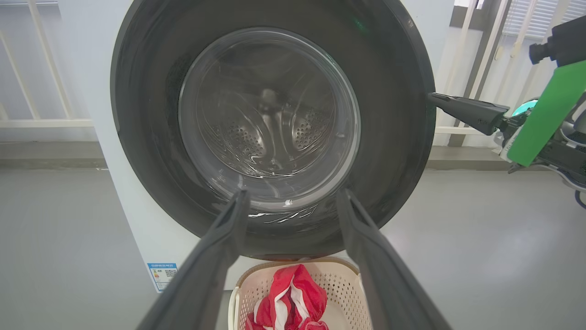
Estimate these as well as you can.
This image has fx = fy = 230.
- What distance separates the spot at pixel <77, 281> from the camera in cm? Roughly is fine.
= 61
- What distance separates the spot at pixel <461, 169> from the camera in cm? Roughly is fine.
= 139
- What distance separates the spot at pixel <393, 200> from the camera in cm? Roughly is fine.
= 36
- What distance separates the spot at pixel <264, 247> from the camera in cm? Roughly is fine.
= 42
- What distance separates the spot at pixel <176, 107> from the camera in cm? Roughly is fine.
= 36
- What distance separates the spot at pixel <72, 280> from the camera in cm? Roughly is fine.
= 61
